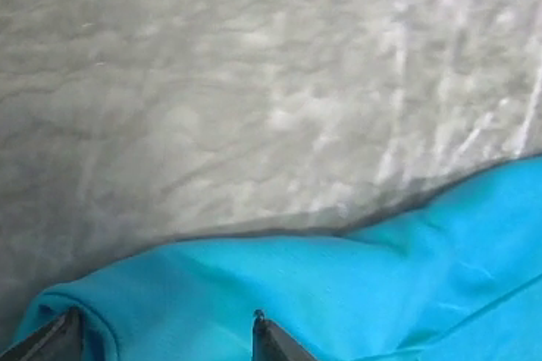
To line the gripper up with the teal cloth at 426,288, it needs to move 4.5 inches to the right.
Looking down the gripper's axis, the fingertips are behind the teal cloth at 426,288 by 3.1 inches.
